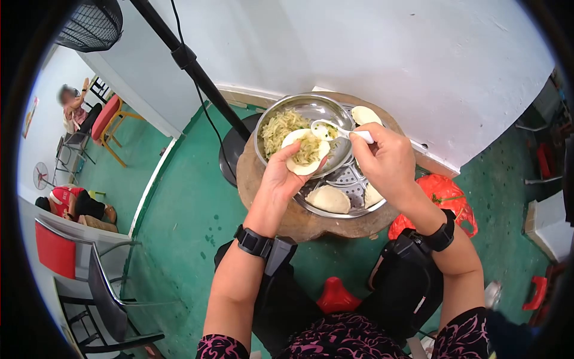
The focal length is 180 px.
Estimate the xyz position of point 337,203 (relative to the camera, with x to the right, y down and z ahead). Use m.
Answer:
(0.078, 0.046, 0.365)

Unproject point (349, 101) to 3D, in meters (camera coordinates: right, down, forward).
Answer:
(0.140, -0.223, 0.469)

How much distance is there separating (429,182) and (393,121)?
1.365 ft

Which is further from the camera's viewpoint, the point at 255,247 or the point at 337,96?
the point at 337,96

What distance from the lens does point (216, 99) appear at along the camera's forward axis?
1.604ft

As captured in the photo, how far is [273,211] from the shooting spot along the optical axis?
0.949ft

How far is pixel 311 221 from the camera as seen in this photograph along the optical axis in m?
0.380

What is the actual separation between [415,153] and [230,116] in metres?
0.731

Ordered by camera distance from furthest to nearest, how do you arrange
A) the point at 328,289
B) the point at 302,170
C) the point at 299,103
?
the point at 328,289
the point at 299,103
the point at 302,170

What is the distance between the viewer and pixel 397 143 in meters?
0.176

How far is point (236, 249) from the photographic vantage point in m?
0.273

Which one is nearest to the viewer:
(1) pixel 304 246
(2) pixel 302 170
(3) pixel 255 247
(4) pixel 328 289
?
(3) pixel 255 247

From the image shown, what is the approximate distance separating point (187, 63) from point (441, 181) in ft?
3.315

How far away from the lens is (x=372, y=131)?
198 millimetres

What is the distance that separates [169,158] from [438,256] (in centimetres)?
132.2

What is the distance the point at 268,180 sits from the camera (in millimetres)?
289

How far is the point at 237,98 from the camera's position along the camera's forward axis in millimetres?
910

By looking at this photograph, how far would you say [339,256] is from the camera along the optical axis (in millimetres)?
688

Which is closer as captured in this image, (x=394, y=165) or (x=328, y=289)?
(x=394, y=165)

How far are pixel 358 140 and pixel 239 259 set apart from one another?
248 mm

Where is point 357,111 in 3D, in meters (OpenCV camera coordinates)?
(0.148, -0.176, 0.429)

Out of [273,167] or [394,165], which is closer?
[394,165]

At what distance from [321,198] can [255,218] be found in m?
0.143
